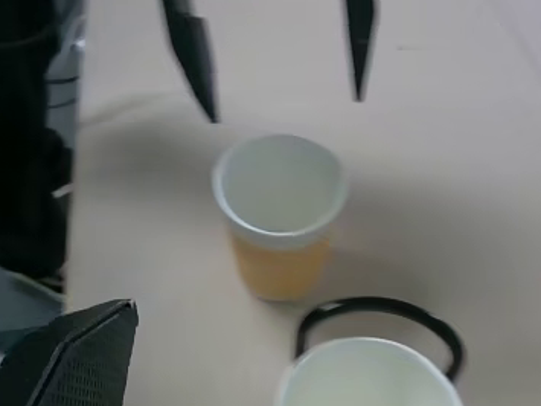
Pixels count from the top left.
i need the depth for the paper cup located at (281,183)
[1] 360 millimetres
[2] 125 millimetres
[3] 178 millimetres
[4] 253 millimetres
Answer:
1
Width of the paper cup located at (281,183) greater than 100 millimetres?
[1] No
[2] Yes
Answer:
1
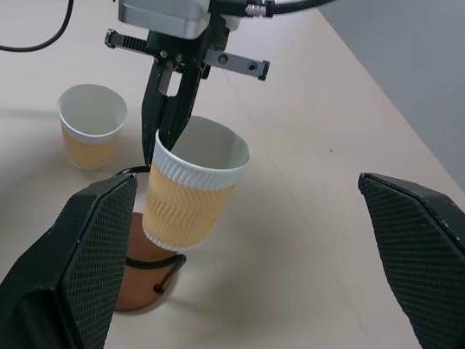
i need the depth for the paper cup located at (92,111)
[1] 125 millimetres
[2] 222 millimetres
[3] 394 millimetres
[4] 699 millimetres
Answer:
3
